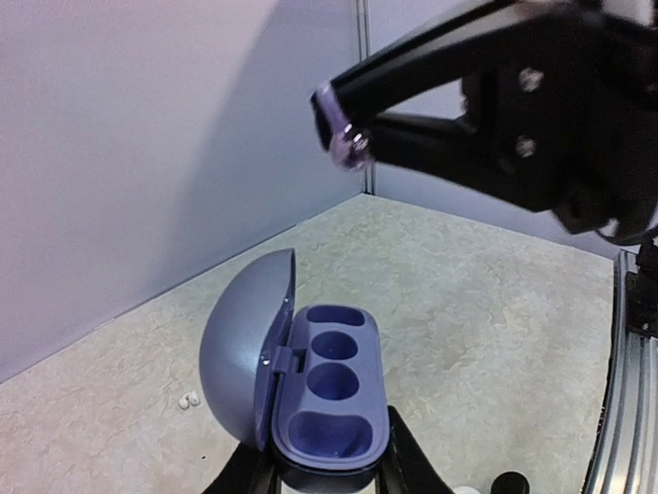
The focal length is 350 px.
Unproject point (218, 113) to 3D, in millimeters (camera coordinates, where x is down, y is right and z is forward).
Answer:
(-248, -207, 624)

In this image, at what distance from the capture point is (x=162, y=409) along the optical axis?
0.38m

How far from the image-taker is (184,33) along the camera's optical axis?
51.9 cm

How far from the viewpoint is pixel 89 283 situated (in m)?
0.51

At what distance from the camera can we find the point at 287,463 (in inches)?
2.44

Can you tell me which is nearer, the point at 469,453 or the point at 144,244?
the point at 469,453

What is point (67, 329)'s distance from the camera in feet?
1.61

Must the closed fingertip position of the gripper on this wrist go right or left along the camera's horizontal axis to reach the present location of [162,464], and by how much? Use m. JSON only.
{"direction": "left", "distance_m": 0.181}

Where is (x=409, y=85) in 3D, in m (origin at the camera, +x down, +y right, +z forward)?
(-0.041, 0.022, 0.085)

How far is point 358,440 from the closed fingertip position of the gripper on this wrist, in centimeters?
2.5

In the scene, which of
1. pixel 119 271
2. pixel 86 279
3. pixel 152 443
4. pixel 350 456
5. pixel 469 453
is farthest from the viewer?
pixel 119 271

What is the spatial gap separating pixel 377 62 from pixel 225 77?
62.0 cm

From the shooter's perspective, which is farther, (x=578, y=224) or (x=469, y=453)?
(x=469, y=453)

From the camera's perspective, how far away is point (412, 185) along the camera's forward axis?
95.6 centimetres

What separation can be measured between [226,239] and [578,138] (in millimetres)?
698

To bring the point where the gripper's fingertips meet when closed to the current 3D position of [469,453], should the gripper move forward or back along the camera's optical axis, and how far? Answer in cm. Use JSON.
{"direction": "forward", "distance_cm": 21.0}

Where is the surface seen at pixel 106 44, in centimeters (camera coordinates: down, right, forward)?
(-31.8, -35.3, 42.5)

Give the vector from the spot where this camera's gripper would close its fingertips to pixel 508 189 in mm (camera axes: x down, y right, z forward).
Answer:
(-69, 57, 6)

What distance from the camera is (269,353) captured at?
0.240ft

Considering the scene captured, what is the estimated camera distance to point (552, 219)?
0.69m

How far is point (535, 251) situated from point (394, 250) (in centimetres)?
30.6

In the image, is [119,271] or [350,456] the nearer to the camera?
[350,456]

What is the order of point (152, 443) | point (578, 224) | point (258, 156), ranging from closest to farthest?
point (578, 224)
point (152, 443)
point (258, 156)

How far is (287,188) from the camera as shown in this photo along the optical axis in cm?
81.3

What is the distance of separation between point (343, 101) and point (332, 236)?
689 mm

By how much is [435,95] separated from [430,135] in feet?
2.70

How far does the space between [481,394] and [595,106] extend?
38.8 cm
